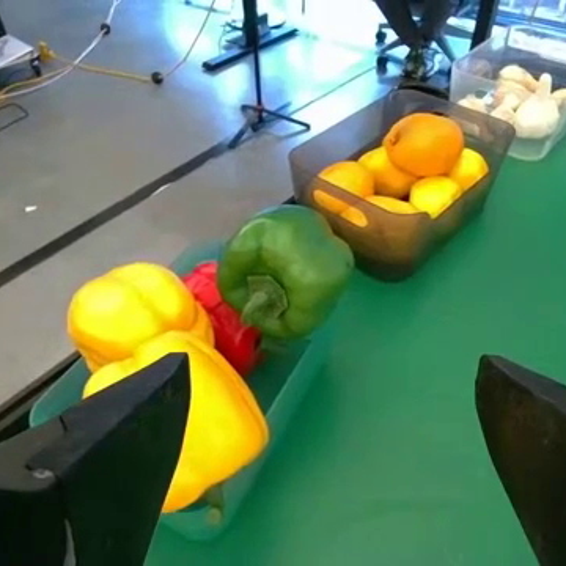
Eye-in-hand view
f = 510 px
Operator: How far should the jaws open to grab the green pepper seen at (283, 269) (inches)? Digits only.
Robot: 2.9
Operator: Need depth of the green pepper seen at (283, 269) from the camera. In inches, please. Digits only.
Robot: 11.3
